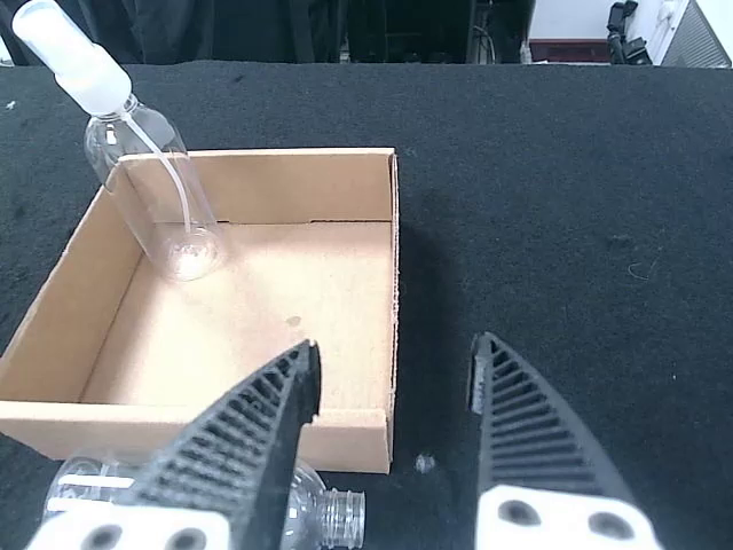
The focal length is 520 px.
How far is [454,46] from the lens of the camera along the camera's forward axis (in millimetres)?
1269

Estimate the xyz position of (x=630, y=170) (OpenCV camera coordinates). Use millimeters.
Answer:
(154, -57, 298)

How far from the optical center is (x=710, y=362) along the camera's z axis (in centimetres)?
22.5

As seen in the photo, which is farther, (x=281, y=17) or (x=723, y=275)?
(x=281, y=17)

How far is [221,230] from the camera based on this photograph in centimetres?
29.3

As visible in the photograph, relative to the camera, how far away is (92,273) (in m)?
0.245

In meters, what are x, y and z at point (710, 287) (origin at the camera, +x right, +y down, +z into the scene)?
(0.166, 0.008, 0.248)

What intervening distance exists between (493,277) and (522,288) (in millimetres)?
15

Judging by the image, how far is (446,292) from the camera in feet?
0.848

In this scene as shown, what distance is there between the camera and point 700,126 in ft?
1.033

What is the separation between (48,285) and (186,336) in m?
0.063

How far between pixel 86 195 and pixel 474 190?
0.236 metres

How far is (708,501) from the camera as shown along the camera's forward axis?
193mm

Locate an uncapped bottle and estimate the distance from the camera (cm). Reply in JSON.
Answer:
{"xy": [326, 504], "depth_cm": 18.1}

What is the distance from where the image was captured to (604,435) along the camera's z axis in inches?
8.28

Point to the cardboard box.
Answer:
(391, 288)

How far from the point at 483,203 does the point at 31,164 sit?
29.4cm

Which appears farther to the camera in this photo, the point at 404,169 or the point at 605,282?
the point at 404,169
